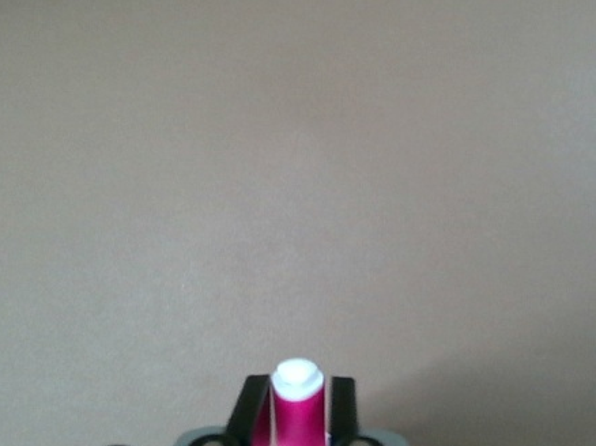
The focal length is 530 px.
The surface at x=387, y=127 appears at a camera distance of 32.1 cm.
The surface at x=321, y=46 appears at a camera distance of 34.0 cm.
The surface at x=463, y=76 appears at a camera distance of 32.5 cm.
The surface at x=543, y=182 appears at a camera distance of 30.2 cm.
